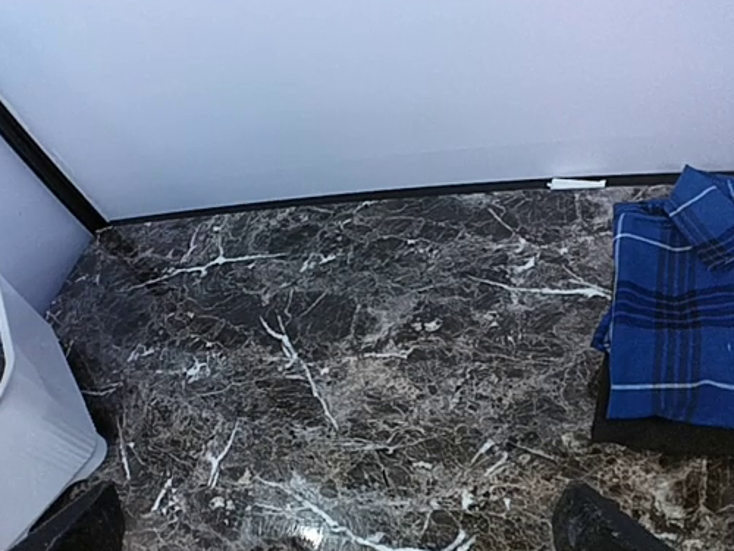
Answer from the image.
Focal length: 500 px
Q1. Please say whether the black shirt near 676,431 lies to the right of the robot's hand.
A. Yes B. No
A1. A.

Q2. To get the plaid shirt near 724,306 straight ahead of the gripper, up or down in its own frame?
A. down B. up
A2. A.

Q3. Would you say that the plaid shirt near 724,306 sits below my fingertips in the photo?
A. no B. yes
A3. A.

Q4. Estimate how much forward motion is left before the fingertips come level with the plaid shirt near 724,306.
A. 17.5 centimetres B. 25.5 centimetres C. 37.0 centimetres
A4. A.

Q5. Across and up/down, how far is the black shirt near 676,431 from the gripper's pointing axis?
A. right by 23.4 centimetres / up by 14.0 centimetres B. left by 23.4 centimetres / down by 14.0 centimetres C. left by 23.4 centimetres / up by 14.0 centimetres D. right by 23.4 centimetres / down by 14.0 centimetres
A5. D.

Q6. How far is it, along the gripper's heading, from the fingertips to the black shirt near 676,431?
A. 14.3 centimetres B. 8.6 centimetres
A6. A.

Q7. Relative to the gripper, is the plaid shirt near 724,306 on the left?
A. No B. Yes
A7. A.

